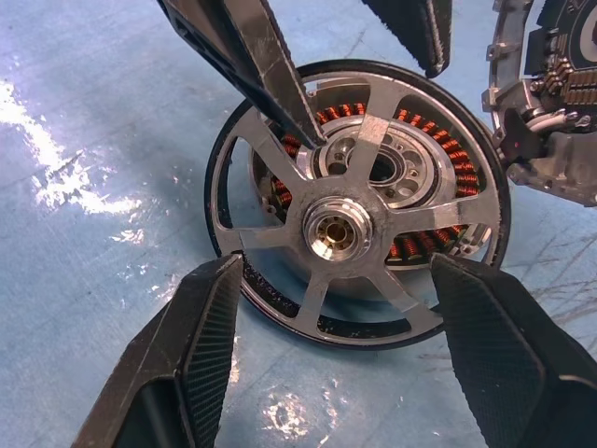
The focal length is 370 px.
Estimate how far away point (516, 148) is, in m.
0.114
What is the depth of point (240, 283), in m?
0.097
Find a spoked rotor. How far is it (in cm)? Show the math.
Location: (405, 186)
Opposite edges: (258, 307), (450, 96)
Size in the image = sqrt((450 - 258)^2 + (307 - 96)^2) = 285 px
True size ≈ 8.9 cm
Depth = focal length * true size / size in the image = 370 * 8.9 / 285 = 11.6 cm
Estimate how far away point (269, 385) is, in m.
0.116
